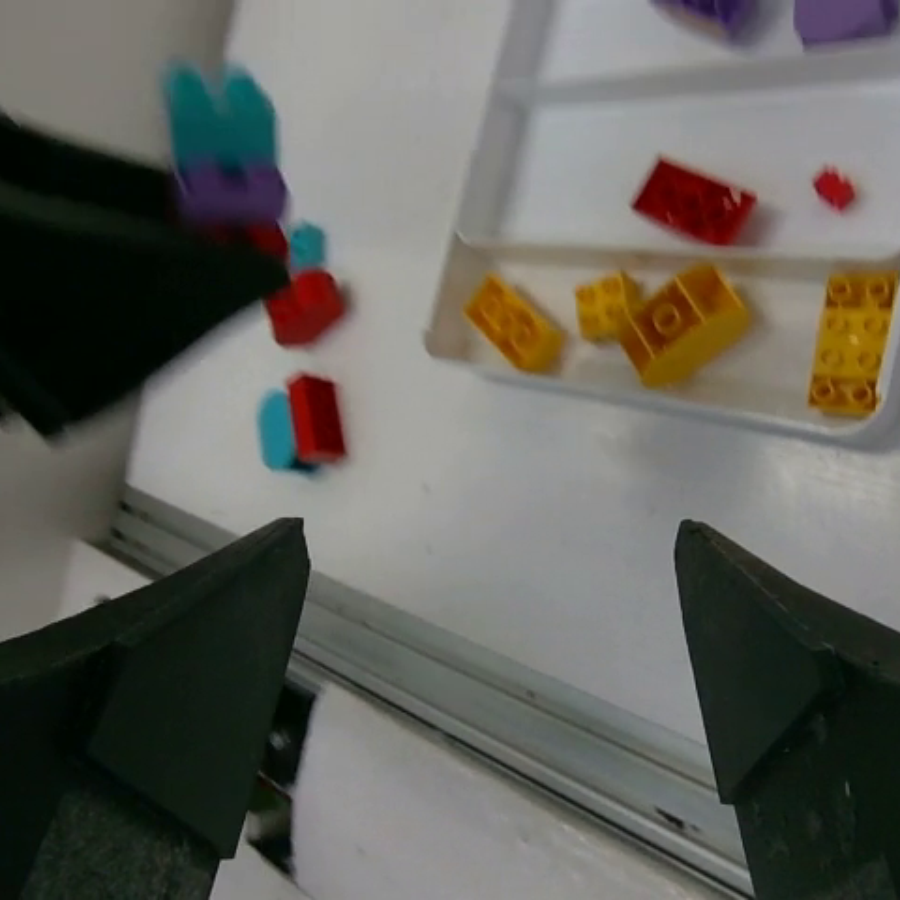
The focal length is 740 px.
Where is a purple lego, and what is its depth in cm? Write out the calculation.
Location: (214, 195)
Edges: (177, 195), (285, 195)
Apparent size = 285 - 177 = 108 px
Real size ~ 3.1 cm
Distance = focal length * real size / apparent size = 740 * 3.1 / 108 = 21.2 cm
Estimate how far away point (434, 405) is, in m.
0.503
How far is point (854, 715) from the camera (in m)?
0.071
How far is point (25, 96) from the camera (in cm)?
65.7
